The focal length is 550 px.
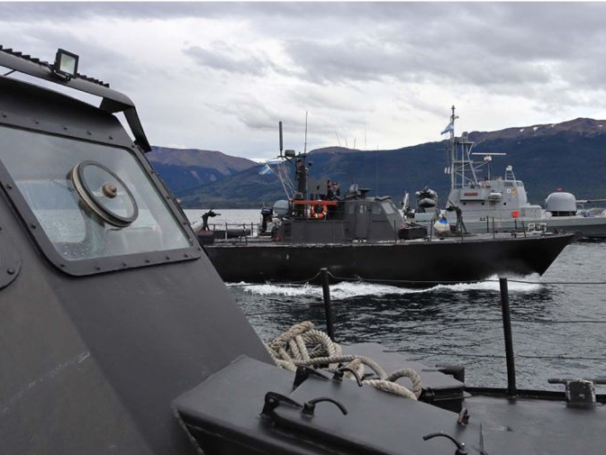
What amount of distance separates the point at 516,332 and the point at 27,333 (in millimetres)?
14563

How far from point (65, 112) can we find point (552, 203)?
5239cm

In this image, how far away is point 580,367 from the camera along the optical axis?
10.7 meters

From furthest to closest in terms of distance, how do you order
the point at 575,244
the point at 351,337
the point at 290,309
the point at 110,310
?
1. the point at 575,244
2. the point at 290,309
3. the point at 351,337
4. the point at 110,310

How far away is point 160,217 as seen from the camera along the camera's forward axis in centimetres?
251

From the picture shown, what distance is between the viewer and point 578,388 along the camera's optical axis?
3.26m

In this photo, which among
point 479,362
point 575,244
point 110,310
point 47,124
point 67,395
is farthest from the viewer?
point 575,244

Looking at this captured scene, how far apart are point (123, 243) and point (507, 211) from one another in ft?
142

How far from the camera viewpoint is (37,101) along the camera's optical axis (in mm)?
2280

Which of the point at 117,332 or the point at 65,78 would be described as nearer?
the point at 117,332

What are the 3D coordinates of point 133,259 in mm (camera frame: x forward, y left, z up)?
(2144, 638, -119)

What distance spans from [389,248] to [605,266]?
16.9m

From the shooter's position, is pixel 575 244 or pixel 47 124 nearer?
pixel 47 124

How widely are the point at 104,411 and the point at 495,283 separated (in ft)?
75.0

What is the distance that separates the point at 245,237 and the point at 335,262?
16.3 feet

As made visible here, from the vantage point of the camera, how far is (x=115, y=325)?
5.98ft

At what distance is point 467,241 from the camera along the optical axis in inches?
871

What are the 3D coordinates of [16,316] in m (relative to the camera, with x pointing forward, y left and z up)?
(1.60, 0.80, -0.25)

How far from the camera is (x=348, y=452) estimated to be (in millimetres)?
1645

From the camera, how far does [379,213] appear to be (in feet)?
77.2

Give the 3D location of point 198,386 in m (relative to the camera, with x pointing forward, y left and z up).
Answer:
(1.92, 0.36, -0.55)

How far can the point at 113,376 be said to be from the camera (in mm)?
1688

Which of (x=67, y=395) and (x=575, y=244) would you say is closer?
(x=67, y=395)
